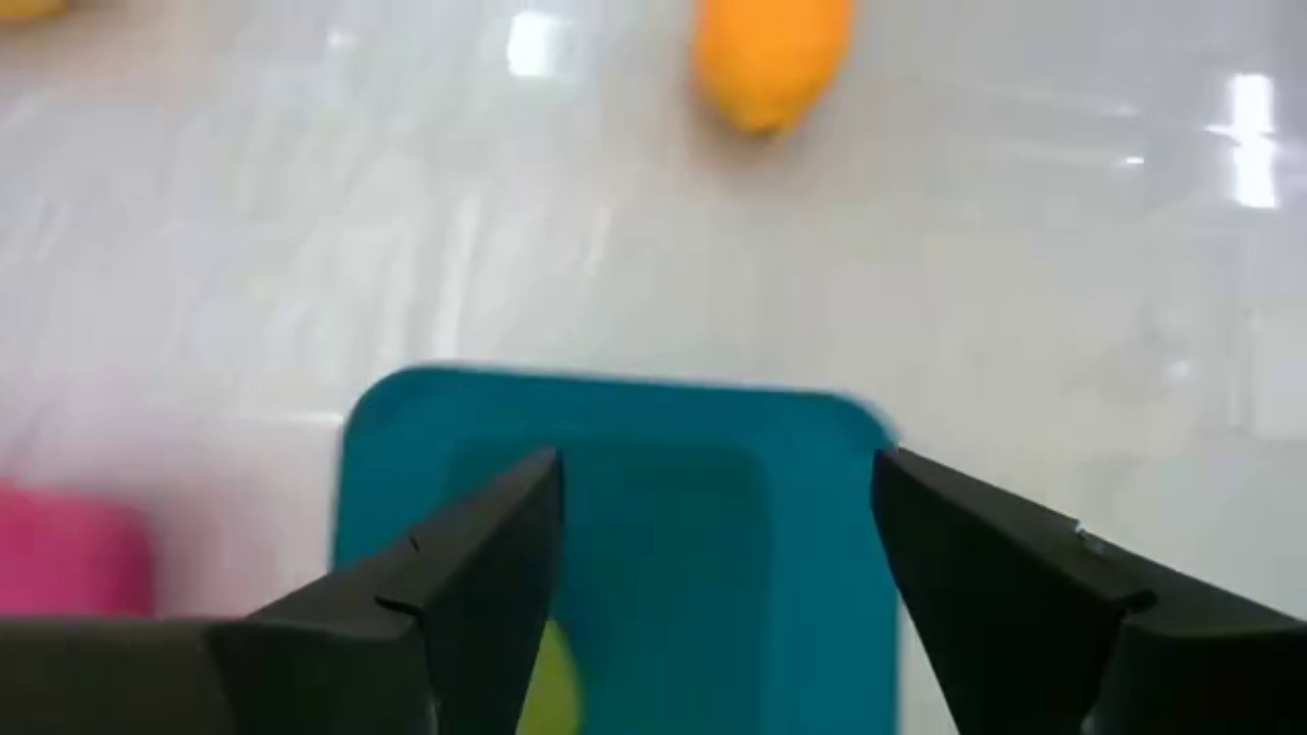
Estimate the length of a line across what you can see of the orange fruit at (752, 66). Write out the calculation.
Actual size ≈ 4.4 cm
Endpoints: (695, 66), (838, 66)
Size in the image = 838 - 695 = 143 px
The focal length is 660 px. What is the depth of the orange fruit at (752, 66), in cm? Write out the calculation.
Depth = focal length · actual size / size in the image = 660 · 4.4 / 143 = 20.3 cm
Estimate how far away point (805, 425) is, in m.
0.17
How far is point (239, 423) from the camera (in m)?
0.20
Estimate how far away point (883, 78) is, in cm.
24.3
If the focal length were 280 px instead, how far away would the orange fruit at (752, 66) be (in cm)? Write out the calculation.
Depth = focal length · actual size / size in the image = 280 · 4.4 / 143 = 8.6 cm
